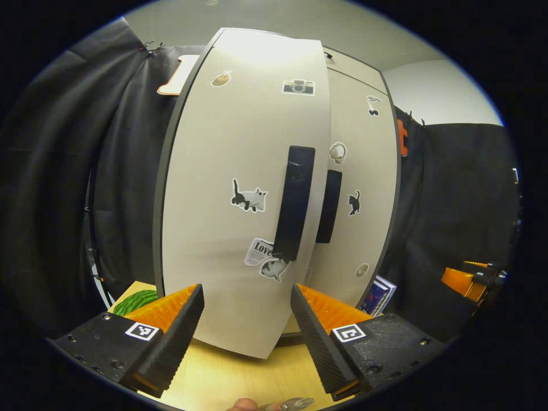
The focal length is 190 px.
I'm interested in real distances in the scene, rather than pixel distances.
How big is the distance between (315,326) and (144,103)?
2.637 feet

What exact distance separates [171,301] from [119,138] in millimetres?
705

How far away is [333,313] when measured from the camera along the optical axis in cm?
9.1

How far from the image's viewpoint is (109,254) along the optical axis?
48.9 centimetres

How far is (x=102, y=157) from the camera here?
1.408ft

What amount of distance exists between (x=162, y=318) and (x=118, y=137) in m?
0.728

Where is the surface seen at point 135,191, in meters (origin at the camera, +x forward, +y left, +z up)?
(0.500, 0.478, 0.058)

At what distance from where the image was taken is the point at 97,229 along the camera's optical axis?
459 mm

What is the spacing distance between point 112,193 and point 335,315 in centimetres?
74.6

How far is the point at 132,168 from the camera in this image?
1.589 feet

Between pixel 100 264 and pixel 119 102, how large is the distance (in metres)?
0.781

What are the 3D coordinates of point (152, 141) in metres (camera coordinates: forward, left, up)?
(0.490, 0.411, 0.258)

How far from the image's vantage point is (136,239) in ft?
1.713

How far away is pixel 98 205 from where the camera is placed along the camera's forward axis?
453mm

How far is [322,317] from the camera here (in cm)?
8.7

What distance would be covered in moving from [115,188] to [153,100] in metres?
0.405

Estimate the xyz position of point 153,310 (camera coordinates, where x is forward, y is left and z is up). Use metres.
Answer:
(0.074, 0.069, -0.072)

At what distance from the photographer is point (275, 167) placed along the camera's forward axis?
15.2 cm
